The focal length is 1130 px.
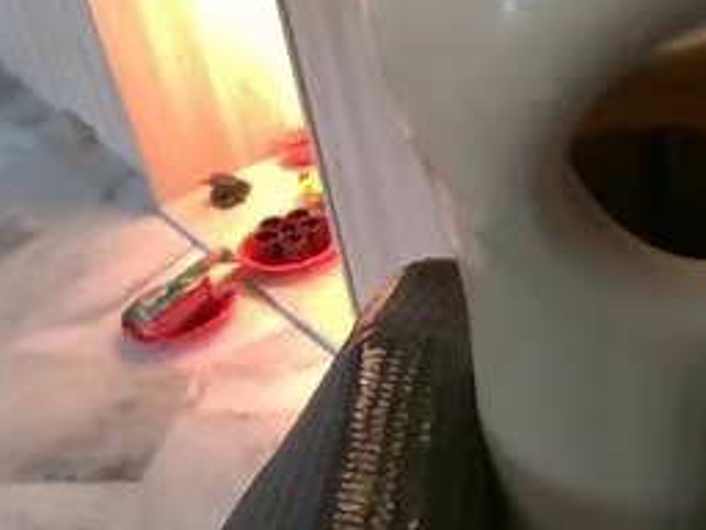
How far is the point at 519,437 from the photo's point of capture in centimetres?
6.5

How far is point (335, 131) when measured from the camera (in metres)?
1.12

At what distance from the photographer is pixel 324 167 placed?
118.0cm

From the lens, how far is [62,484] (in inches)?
51.12

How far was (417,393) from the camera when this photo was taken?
0.07 m
